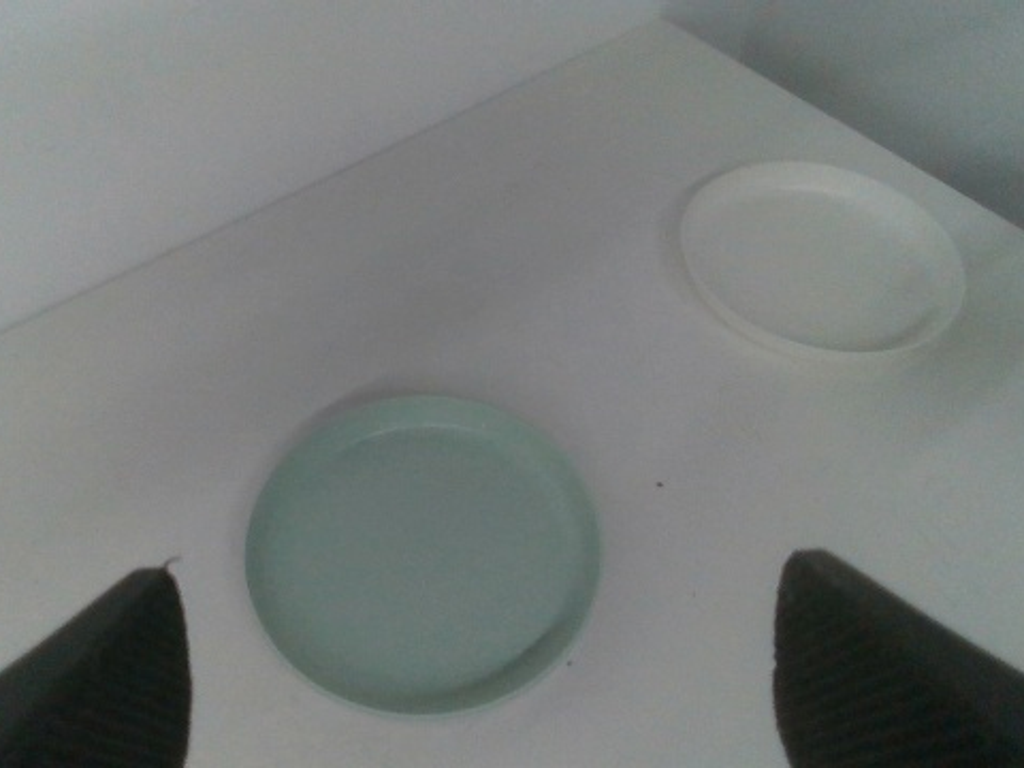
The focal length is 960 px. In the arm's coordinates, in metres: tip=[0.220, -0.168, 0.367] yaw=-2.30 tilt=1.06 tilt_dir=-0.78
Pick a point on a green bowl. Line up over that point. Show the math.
Green bowl: pixel (421, 549)
Spot straight below the gripper: below the image
Gap right in the image ~ 0.007 m
Gap up in the image ~ 0.219 m
Image right, in the arm's axes = (cos(yaw), sin(yaw)) = (cos(-2.30), sin(-2.30)) = (-0.666, -0.746)
Image up, in the arm's axes = (-sin(yaw), cos(yaw)) = (0.746, -0.666)
Move = gap right * image right + gap up * image up = 0.007 * (-0.666, -0.746) + 0.219 * (0.746, -0.666) = (0.159, -0.151) m
New position = tip + move = (0.220, -0.168) + (0.159, -0.151) = (0.379, -0.319) m
Distance to move = sqrt(0.159**2 + (-0.151)**2) = 0.219 m
Lined up before moving (within 0.02 m)? 0.219 >= 0.02, so no
